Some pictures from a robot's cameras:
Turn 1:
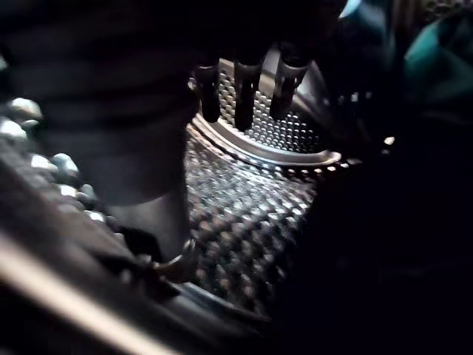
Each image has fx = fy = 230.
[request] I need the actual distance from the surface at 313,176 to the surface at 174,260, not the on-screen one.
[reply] about 39.9cm
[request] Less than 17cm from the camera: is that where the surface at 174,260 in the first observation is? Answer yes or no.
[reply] yes
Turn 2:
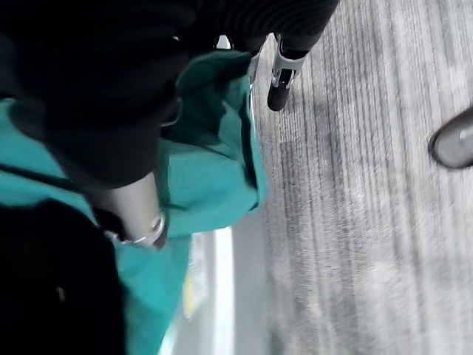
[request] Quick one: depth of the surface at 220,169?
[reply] about 14.5cm
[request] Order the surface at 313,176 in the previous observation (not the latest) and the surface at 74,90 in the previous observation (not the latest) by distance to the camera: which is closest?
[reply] the surface at 74,90 in the previous observation (not the latest)
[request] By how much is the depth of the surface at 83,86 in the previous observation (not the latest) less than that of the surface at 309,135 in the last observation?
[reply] 30.2cm
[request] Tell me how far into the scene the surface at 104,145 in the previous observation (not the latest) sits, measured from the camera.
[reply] about 7.2cm
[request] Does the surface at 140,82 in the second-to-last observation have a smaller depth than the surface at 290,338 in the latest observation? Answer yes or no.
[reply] yes
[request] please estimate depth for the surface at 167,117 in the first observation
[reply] about 7.5cm
